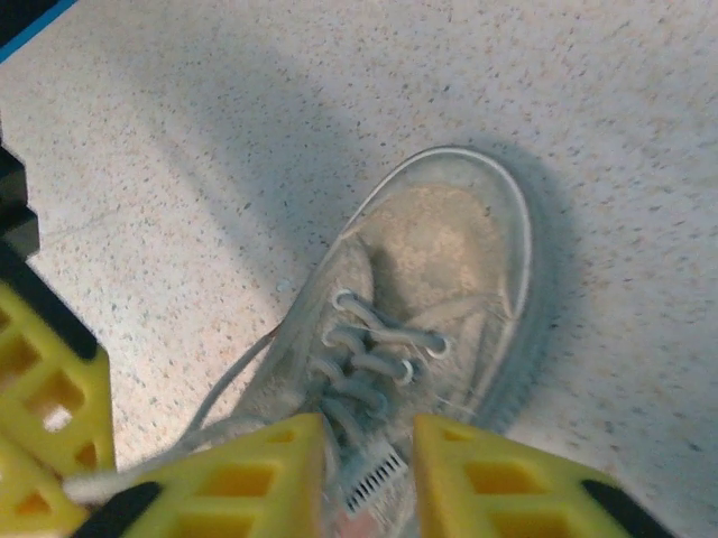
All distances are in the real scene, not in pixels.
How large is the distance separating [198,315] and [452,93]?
20.0cm

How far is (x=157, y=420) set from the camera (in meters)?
0.232

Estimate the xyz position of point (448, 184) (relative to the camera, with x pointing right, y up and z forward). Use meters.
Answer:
(0.035, 0.036, 0.178)

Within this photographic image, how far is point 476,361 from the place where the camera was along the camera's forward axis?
155 mm

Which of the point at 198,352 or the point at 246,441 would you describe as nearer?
the point at 246,441

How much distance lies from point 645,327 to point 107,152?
0.376 metres

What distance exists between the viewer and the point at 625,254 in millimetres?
196

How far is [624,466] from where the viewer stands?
16.5 centimetres

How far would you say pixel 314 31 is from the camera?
0.327 meters

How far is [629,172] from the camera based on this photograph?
0.692 feet

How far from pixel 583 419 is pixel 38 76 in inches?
21.33

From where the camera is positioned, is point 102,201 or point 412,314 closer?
point 412,314

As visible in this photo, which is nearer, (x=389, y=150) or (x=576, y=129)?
(x=576, y=129)

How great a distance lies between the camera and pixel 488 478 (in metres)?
0.072

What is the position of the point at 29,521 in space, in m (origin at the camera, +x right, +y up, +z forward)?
(-0.069, -0.051, 0.090)

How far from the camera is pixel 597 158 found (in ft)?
0.718

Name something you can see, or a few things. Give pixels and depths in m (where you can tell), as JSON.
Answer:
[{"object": "thin lace", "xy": [218, 387]}, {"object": "shoe", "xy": [449, 247], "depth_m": 0.176}]

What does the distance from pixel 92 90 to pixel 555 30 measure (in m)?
0.379
